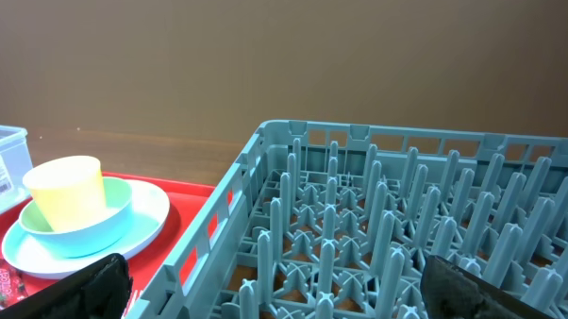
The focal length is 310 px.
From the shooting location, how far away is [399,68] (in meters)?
0.545

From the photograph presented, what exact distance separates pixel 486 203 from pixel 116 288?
347mm

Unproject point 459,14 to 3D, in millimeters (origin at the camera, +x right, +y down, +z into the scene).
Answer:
(282, -233, 495)

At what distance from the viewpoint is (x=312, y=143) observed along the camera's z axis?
49.8 centimetres

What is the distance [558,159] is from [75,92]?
2.999 ft

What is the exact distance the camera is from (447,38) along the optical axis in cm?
51.3

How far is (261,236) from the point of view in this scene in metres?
0.246

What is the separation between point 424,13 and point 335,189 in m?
0.332

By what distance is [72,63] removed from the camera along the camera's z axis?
25.75 inches

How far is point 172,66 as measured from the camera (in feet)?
2.022

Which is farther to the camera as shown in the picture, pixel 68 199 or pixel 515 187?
pixel 515 187

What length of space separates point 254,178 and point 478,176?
33.2 cm

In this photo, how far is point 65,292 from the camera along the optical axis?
0.067 m

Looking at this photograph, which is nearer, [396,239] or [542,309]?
[542,309]

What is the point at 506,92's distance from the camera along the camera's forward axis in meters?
0.534

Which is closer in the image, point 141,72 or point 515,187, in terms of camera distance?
point 515,187

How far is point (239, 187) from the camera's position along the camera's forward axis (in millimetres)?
352

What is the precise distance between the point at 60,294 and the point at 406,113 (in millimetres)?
592

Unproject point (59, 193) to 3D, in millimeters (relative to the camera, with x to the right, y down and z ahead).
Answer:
(-237, 36, 313)

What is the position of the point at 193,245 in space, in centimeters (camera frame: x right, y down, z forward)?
(-7.1, 6.8, 23.8)

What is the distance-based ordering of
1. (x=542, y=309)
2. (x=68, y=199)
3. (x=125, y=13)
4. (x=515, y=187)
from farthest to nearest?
(x=125, y=13) → (x=515, y=187) → (x=68, y=199) → (x=542, y=309)

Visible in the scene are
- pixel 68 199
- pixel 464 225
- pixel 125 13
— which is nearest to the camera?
pixel 68 199

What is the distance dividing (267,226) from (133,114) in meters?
0.472
